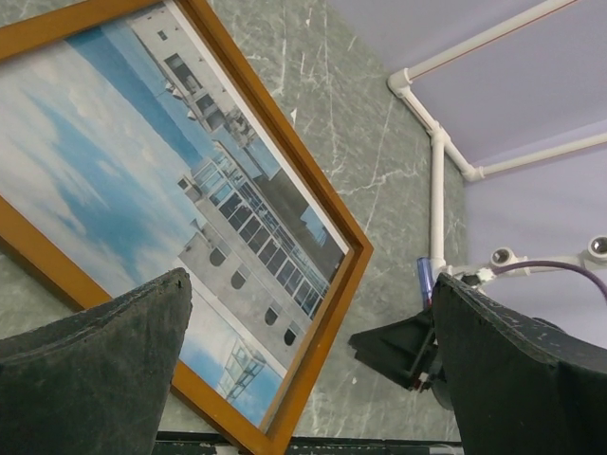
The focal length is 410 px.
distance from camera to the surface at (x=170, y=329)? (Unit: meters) 0.131
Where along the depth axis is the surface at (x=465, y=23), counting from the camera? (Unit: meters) 0.738
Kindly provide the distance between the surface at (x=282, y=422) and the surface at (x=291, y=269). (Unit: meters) 0.175
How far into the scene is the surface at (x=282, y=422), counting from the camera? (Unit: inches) 17.0
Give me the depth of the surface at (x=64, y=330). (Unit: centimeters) 9.1
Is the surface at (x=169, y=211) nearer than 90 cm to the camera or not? Yes
